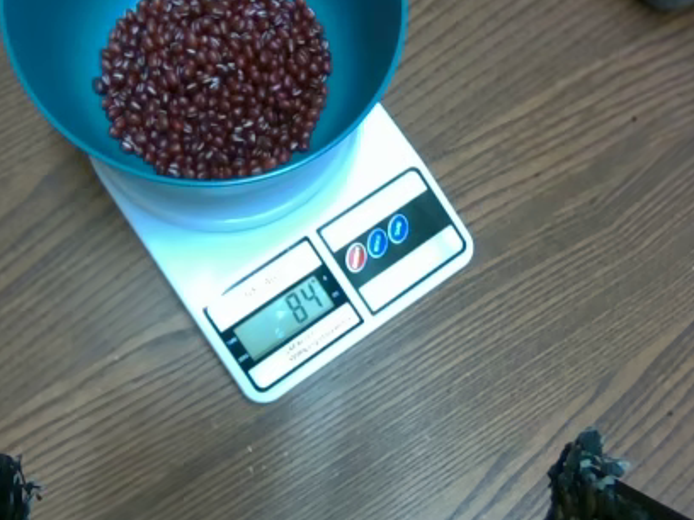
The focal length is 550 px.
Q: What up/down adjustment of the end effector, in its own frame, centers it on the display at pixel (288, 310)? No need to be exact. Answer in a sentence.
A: For the arm to point straight at the display at pixel (288, 310), its up/down shift in gripper coordinates is 6 centimetres down.
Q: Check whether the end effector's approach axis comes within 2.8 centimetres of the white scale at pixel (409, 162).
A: no
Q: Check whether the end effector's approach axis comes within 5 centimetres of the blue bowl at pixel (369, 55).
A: no
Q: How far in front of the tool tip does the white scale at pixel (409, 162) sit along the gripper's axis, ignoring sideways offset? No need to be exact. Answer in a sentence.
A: Along where the gripper points, the separation between its tips and the white scale at pixel (409, 162) is 24 centimetres.
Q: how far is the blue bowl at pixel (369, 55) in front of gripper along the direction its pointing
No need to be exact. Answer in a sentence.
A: Ignoring sideways offset, the blue bowl at pixel (369, 55) is ahead of the fingertips along the gripper's pointing direction by 21 centimetres.
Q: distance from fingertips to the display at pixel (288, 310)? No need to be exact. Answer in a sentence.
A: From the fingertips, the distance to the display at pixel (288, 310) comes to 20 centimetres.
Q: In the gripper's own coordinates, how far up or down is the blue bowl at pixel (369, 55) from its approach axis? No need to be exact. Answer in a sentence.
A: The gripper's vertical error to the blue bowl at pixel (369, 55), expressed in its own frame, is 6 centimetres up.
